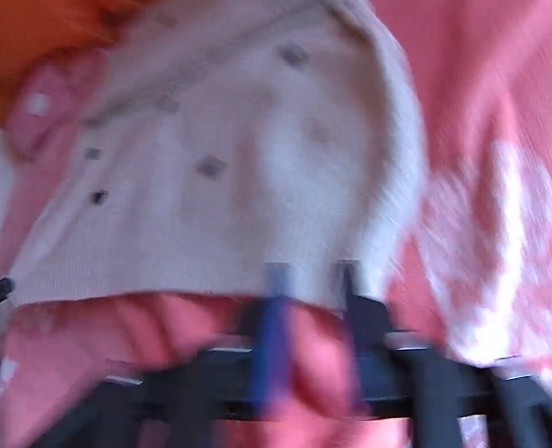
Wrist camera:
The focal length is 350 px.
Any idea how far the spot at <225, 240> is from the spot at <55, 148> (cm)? The distance is about 52.6 centimeters.
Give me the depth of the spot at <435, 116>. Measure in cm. Its depth is about 20.6 centimeters.
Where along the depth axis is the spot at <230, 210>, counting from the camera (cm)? Roughly 25.6 centimeters from the viewpoint.
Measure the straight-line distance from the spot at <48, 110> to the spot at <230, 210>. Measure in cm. It comes to 55.0 centimeters.
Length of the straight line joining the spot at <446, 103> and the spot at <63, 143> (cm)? Close to 61.7 centimeters.
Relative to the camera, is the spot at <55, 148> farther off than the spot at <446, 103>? yes
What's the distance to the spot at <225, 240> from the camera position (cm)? The depth is 25.0 centimeters.
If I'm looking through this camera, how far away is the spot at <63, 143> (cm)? 54.9 centimeters, roughly.
